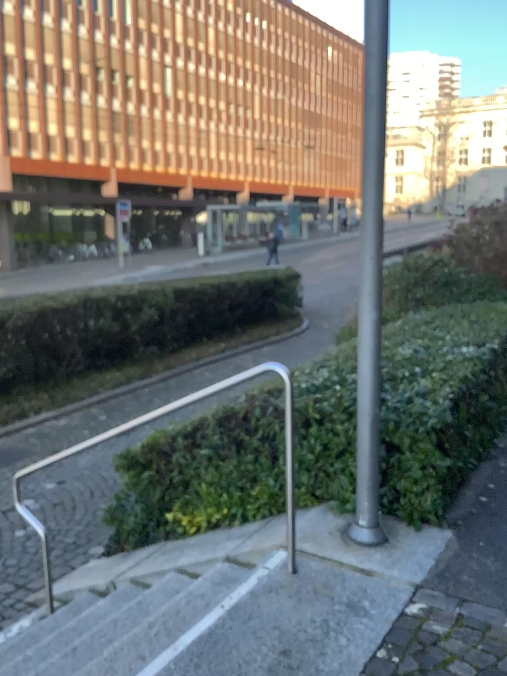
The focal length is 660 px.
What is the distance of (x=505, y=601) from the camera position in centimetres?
285

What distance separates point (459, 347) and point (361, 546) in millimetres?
2031

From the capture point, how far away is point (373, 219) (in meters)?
3.19

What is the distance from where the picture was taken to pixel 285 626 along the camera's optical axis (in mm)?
2696

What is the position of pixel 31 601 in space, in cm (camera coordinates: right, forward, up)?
(-152, 456, -180)

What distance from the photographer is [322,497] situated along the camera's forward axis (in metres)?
3.84

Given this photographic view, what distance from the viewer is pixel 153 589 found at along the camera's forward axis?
11.6ft

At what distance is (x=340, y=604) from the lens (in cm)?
285

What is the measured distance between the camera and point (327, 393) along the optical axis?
13.1 feet

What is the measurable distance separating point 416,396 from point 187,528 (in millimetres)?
1720

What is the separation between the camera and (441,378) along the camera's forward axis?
166 inches

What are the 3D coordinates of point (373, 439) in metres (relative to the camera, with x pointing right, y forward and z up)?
(0.61, 3.39, -0.51)

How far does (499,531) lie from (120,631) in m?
1.96

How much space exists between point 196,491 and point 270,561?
1.30m

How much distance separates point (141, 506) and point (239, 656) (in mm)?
2321

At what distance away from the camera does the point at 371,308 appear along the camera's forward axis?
10.9ft

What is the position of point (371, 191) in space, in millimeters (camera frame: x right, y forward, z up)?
(571, 3178, 711)
